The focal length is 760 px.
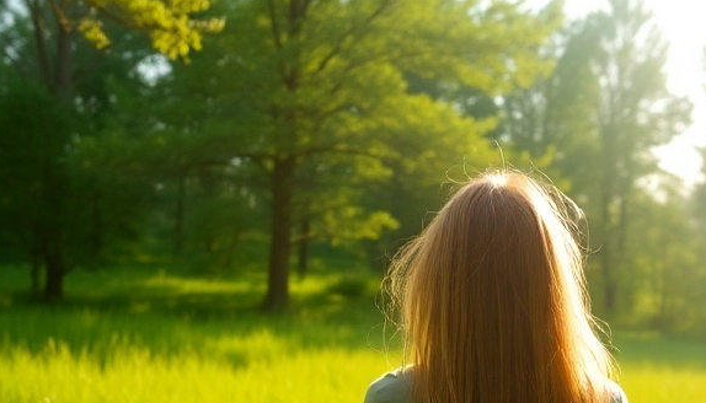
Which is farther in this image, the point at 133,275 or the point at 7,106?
the point at 133,275

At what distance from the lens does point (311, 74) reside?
14.7 m

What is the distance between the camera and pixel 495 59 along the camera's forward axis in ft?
47.7

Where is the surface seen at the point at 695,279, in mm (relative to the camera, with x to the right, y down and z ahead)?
(14554, 3355, 32140)

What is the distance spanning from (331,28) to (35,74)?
3064 cm

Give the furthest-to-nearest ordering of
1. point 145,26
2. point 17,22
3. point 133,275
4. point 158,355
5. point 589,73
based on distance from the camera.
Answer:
point 17,22, point 589,73, point 133,275, point 145,26, point 158,355

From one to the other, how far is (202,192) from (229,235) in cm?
602

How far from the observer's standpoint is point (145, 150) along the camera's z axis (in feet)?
47.9

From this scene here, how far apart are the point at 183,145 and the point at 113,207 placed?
265 centimetres

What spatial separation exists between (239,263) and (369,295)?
21.0ft

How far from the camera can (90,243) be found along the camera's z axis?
16.0 m

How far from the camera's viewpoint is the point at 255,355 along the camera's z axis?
9.29 metres

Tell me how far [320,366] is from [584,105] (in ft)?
79.0

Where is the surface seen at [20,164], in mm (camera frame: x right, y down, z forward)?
(-6764, -735, 15689)

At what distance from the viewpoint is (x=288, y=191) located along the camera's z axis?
16.4 metres

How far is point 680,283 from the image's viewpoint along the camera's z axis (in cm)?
3201

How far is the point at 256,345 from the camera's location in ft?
32.5

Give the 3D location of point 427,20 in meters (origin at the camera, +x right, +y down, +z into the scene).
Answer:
(1.39, -3.36, 14.54)

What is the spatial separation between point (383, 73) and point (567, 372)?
1340cm

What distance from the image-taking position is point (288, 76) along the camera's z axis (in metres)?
15.1

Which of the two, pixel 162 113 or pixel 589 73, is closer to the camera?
pixel 162 113

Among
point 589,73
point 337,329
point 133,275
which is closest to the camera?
point 337,329

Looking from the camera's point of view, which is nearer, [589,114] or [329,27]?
[329,27]
